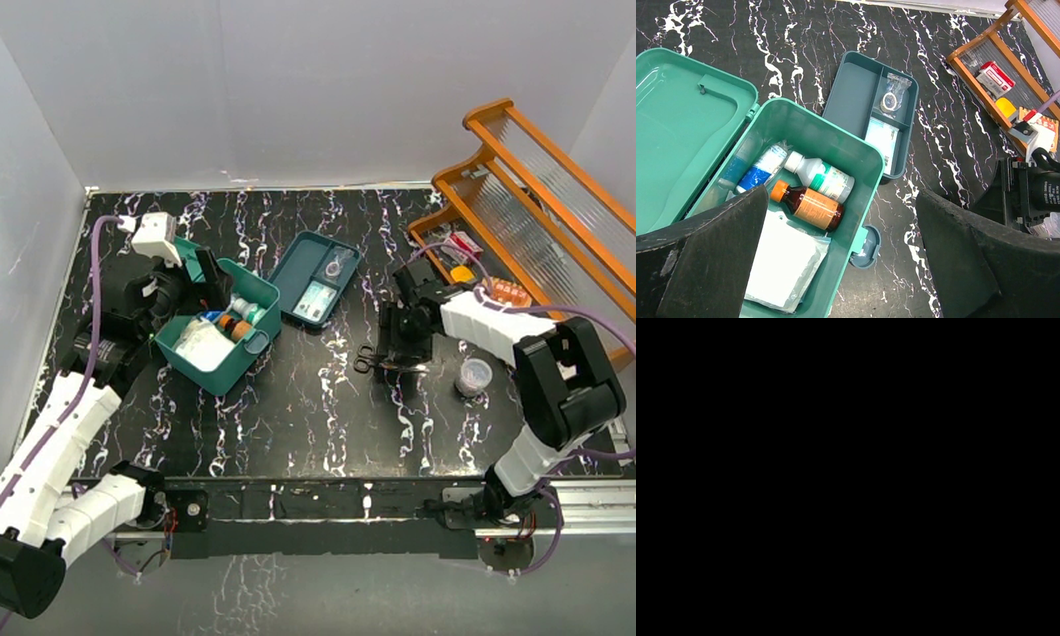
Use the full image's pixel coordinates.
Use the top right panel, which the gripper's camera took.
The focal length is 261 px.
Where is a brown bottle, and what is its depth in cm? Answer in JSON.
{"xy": [809, 206], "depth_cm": 34.4}
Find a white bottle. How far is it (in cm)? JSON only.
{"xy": [822, 176], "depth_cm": 36.2}
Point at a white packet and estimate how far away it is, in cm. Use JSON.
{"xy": [782, 261], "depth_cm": 28.9}
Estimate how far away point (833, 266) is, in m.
0.283
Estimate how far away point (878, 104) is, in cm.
48.4
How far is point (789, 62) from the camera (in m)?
0.460
